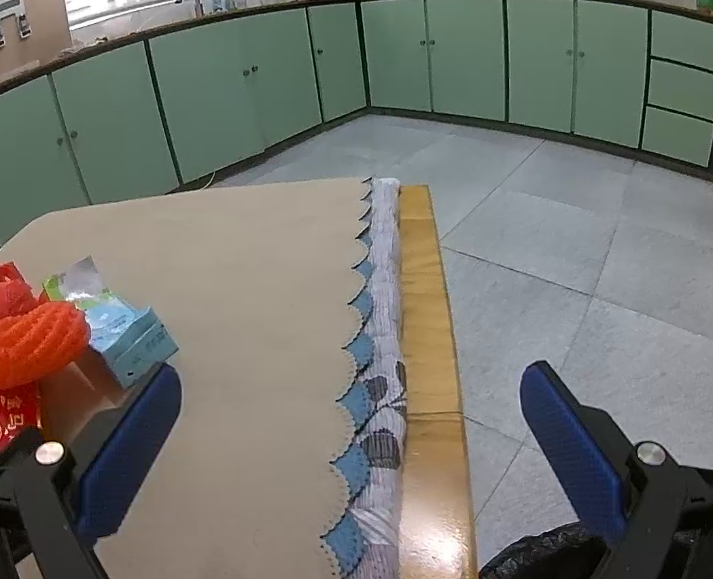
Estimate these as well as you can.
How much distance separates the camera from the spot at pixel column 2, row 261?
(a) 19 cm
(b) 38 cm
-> (b)
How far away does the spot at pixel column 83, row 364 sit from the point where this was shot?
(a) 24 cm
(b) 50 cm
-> (a)
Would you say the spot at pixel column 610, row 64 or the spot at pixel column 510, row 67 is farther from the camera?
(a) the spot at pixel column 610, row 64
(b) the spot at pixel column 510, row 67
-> (b)
